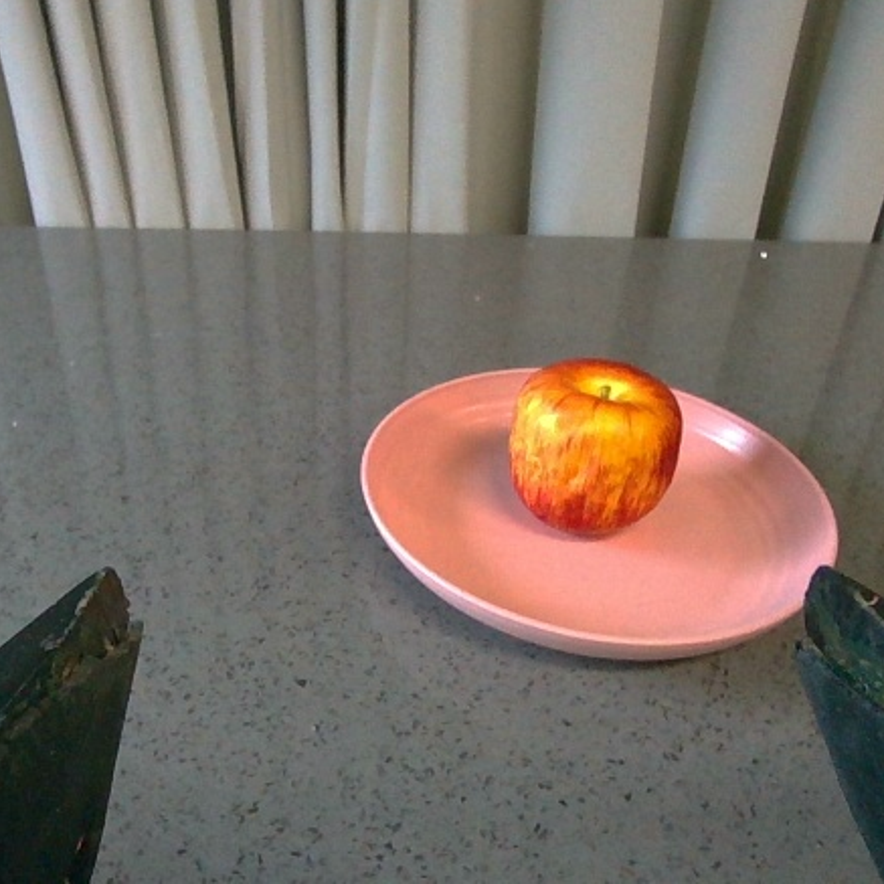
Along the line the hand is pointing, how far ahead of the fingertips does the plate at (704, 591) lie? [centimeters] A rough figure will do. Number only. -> 16
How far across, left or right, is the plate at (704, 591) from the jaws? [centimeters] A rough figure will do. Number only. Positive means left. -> -12
